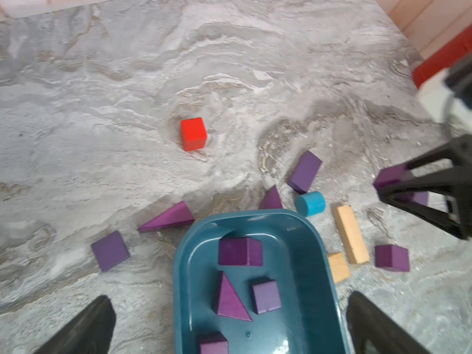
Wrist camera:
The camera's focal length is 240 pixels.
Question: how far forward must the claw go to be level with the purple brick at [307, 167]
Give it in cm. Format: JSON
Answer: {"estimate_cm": 24.8}

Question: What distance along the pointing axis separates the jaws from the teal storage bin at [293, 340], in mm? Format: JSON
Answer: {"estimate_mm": 101}

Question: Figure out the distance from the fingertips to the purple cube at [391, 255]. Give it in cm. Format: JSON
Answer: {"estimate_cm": 31.7}

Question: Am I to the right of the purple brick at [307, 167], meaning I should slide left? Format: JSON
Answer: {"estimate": false}

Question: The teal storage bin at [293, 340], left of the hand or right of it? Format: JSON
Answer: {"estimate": "right"}

